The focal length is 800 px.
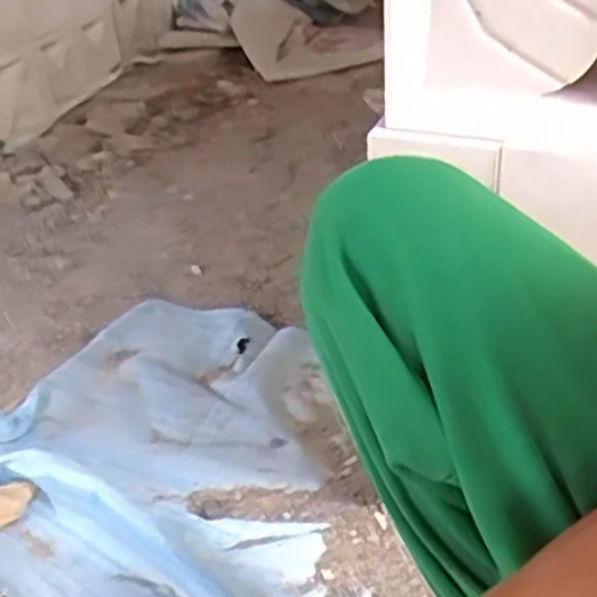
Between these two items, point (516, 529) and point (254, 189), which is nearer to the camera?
point (516, 529)

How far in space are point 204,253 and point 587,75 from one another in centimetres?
86.1

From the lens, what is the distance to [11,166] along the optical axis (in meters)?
1.57

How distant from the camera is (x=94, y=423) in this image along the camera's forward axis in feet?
3.11

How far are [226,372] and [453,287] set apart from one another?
66.2 cm

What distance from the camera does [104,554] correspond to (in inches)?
31.06

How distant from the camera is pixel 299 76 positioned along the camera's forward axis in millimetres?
2218

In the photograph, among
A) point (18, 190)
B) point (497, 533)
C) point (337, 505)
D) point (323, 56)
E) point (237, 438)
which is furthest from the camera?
point (323, 56)

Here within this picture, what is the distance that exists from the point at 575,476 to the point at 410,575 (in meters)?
0.37

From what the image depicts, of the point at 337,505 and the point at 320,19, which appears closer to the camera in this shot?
the point at 337,505

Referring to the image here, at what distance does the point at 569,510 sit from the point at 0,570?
0.59 metres

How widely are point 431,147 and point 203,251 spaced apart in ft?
2.59

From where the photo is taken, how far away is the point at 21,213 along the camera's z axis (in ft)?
4.78

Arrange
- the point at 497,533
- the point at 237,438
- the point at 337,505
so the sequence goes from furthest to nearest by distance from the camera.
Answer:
the point at 237,438
the point at 337,505
the point at 497,533

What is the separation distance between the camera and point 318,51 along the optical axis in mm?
2398

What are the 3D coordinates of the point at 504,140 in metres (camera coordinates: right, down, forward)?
(0.153, -0.117, 0.584)

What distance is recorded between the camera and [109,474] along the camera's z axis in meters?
0.87

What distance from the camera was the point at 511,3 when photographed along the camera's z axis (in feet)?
1.83

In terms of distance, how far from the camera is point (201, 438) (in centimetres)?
93.5

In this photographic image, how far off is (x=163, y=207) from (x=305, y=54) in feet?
3.30

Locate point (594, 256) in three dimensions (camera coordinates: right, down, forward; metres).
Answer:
(0.220, -0.031, 0.584)

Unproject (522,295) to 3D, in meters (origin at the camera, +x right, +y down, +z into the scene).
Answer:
(0.120, -0.001, 0.422)

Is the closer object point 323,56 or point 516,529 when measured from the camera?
point 516,529
